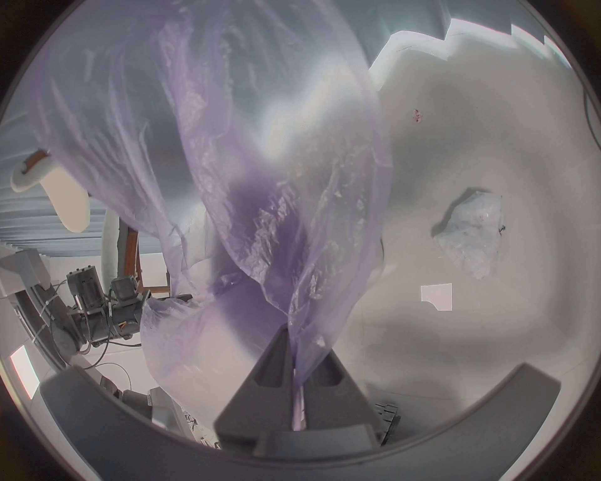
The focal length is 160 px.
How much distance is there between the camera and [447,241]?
0.178 metres

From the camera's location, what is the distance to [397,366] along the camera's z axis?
0.250 metres

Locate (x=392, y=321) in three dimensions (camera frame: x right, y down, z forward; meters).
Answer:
(0.181, 0.158, 0.271)

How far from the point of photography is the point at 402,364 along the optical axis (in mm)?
244

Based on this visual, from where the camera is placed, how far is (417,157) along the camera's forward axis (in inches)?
9.35

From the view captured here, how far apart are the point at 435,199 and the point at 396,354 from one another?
30.6cm

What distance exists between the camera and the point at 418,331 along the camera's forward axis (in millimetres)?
236

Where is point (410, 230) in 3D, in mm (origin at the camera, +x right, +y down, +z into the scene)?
(198, -18, 257)

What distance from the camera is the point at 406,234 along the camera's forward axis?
262 mm

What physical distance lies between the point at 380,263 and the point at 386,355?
19.7cm

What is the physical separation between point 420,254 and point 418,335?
156 mm

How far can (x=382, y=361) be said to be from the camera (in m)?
0.272

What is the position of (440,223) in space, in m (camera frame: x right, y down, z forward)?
(0.237, -0.028, 0.220)

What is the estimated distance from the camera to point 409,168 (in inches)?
9.83

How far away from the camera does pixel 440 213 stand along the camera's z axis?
0.220m

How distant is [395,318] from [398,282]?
0.240 ft

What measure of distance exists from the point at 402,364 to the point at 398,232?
267 millimetres

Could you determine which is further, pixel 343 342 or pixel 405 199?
pixel 343 342

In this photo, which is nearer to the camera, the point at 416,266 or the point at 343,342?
the point at 416,266

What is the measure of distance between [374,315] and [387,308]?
31 millimetres
